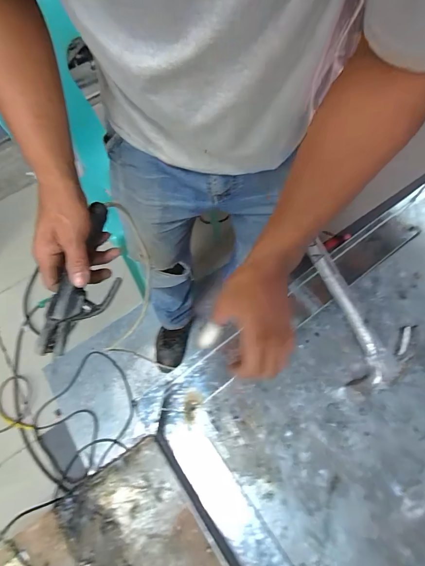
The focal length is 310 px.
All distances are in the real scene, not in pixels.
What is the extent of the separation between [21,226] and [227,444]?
1.43m

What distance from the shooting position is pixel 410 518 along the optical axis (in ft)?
1.23

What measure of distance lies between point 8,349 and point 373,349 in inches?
49.78

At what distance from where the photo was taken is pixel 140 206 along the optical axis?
22.63 inches

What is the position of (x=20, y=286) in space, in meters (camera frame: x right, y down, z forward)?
(-0.822, 0.014, 1.309)

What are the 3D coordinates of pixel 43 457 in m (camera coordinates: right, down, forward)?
(-0.563, 0.582, 1.019)

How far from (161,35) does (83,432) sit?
44.81 inches

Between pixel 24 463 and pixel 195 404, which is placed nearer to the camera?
pixel 195 404

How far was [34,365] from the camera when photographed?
1127 mm

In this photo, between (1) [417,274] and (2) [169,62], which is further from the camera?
(1) [417,274]

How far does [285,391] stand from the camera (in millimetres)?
448

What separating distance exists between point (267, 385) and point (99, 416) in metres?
0.84

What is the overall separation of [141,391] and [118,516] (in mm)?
697

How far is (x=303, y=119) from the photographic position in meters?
0.36

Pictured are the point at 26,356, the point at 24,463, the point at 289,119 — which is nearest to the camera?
the point at 289,119

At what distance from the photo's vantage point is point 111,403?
1.08 m

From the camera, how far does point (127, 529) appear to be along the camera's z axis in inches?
15.07

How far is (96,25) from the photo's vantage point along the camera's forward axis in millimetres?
297

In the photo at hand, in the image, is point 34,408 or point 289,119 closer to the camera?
point 289,119

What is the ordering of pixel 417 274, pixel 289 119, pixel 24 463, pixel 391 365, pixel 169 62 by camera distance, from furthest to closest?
pixel 24 463
pixel 417 274
pixel 391 365
pixel 289 119
pixel 169 62

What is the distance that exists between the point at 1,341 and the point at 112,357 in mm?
468

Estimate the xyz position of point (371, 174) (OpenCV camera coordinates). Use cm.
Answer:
(15.7, -10.7, 30.2)

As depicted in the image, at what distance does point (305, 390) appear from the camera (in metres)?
0.45
